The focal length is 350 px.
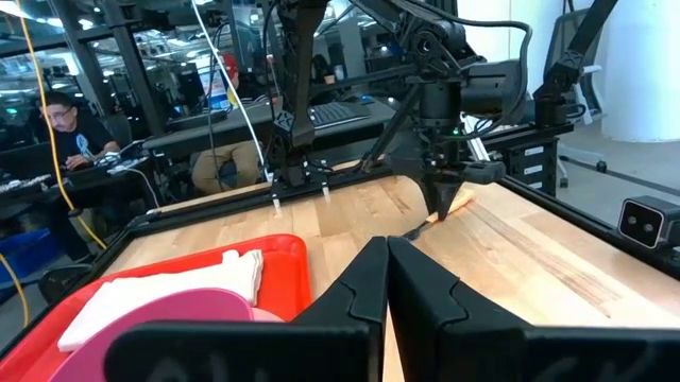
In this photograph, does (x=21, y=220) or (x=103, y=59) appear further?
(x=103, y=59)

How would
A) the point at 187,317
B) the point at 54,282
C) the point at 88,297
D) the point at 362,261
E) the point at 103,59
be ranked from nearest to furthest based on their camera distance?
1. the point at 362,261
2. the point at 187,317
3. the point at 88,297
4. the point at 54,282
5. the point at 103,59

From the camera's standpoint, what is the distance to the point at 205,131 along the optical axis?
3.418ft

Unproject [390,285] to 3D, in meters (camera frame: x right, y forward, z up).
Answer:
(0.012, 0.089, -0.024)

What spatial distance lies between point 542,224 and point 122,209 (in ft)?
8.978

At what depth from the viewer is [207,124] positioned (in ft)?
3.550

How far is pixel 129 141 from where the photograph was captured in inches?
110.21

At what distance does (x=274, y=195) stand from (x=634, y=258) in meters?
0.599

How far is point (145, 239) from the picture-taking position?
714mm

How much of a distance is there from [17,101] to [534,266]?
3.995m

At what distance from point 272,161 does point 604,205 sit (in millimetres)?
1982

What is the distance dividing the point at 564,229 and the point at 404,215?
228 millimetres

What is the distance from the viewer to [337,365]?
36 mm

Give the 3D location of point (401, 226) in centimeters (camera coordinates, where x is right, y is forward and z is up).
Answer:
(9.1, 54.2, -5.1)

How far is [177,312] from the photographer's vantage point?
32.3 cm

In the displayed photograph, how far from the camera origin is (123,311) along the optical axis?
17.45 inches

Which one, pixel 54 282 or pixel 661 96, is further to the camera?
pixel 661 96

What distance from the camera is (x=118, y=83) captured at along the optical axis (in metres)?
3.281

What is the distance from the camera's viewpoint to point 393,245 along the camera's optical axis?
0.320ft

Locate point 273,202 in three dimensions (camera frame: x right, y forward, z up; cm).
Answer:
(-15.2, 75.2, -1.7)

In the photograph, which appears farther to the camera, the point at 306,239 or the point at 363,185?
the point at 363,185

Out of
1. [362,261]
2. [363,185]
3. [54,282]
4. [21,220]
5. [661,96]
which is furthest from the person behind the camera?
[21,220]

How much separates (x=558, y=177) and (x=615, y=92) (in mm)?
927
